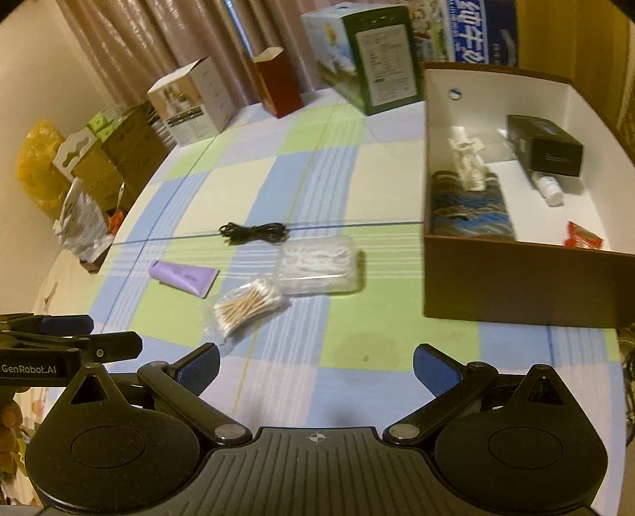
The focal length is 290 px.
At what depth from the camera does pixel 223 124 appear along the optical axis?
632 mm

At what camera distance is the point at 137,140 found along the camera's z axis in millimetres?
1108

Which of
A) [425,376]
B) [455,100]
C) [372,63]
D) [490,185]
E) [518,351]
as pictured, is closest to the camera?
[425,376]

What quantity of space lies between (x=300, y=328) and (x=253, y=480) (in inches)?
9.98

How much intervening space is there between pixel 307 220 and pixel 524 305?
273 mm

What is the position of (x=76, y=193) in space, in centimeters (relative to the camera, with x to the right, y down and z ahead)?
(-98.3, -33.1, 88.3)

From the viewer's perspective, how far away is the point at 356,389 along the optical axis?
0.798 ft

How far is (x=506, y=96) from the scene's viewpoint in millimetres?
316

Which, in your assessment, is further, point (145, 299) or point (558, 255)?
point (145, 299)

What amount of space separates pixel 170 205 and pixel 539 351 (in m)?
0.602

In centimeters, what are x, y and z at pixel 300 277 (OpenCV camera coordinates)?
(-1.6, 0.3, 30.5)

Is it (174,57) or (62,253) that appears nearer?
(174,57)

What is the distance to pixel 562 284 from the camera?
0.160m

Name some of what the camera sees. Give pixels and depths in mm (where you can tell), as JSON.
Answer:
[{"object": "purple tube", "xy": [183, 276], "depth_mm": 366}, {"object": "coiled black cable", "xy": [253, 233]}, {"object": "brown open box", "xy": [515, 274], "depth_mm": 170}]

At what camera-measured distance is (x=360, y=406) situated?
0.233 metres

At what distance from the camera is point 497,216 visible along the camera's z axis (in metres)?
0.264

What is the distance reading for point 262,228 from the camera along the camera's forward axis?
1.227 ft

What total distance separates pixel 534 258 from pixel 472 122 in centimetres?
34.4
